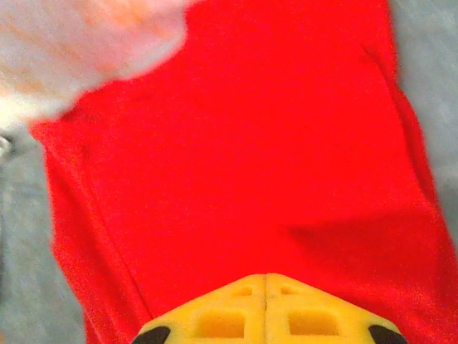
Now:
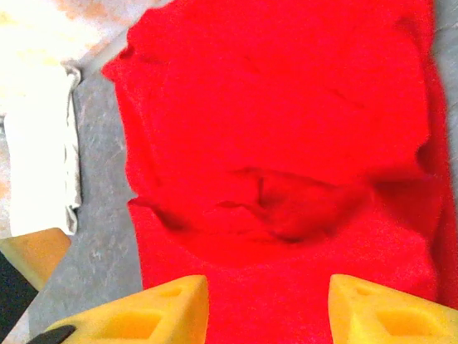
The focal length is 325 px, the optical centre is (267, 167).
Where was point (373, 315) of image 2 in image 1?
on the gripper
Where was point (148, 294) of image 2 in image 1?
on the gripper
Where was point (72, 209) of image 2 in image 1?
out of view
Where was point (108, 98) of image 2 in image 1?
[42, 184]
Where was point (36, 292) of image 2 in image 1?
moved
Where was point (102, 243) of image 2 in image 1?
out of view
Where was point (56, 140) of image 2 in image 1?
out of view
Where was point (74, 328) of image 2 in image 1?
on the gripper
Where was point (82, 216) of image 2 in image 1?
out of view
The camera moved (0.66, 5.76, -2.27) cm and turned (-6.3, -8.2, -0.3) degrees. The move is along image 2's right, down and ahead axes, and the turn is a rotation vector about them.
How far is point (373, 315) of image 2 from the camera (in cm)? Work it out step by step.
Match in image 1: it moves with the camera, so can't triangulate
Estimated depth ~ 6.8 cm
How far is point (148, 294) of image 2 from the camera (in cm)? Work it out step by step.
Match in image 1: it moves with the camera, so can't triangulate
Estimated depth ~ 7.7 cm
